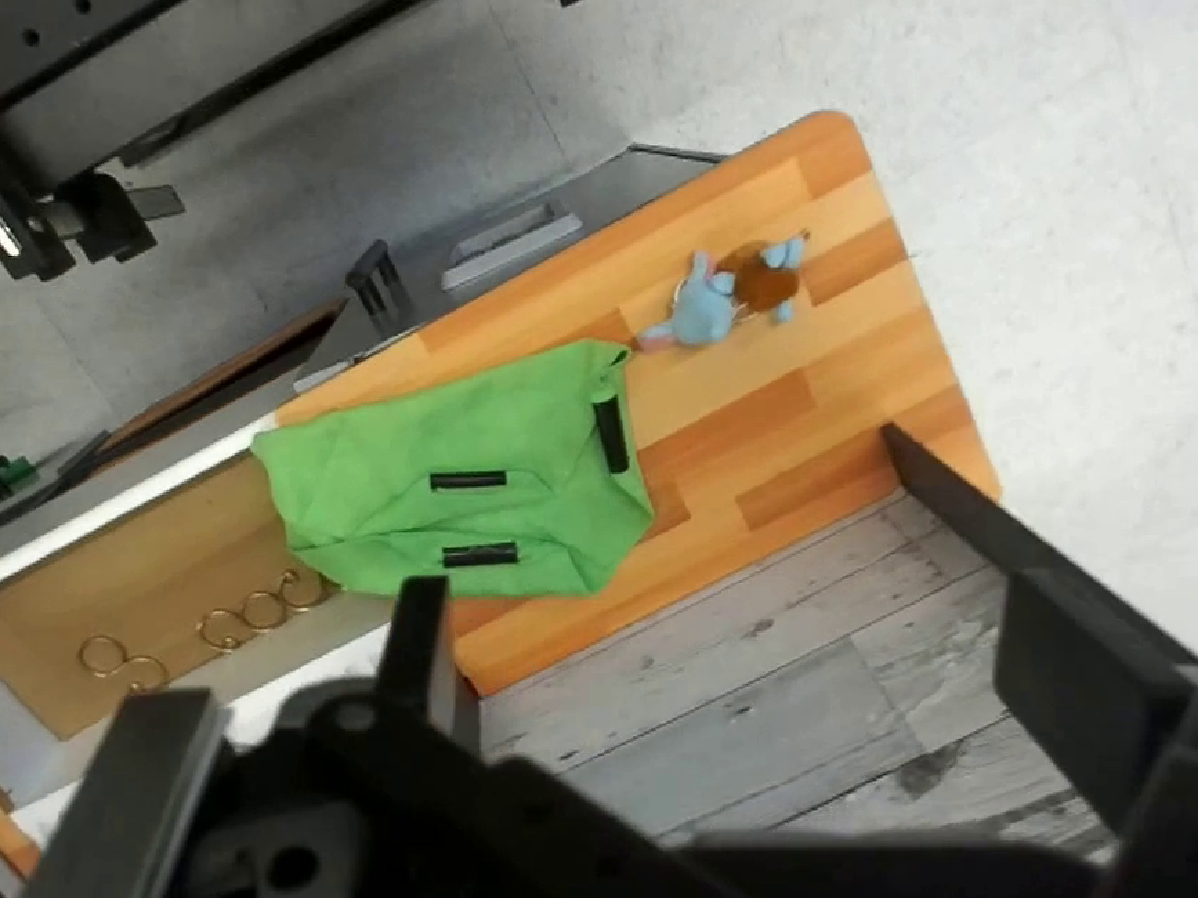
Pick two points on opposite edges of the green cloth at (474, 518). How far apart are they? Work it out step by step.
Actual span ≈ 13.9 cm
Opposite edges: (436, 387), (496, 594)
Span in the image = √((496 − 436)² + (594 − 387)²) = 216 px
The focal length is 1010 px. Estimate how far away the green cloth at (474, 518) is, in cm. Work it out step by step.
Distance = focal length × actual span / span in the image = 1010 × 13.9 / 216 = 65.0 cm
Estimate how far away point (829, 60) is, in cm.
111.6
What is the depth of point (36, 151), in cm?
42.7
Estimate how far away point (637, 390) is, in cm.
62.8
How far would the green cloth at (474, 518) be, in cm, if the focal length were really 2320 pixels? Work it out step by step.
Distance = focal length × actual span / span in the image = 2320 × 13.9 / 216 = 149.3 cm
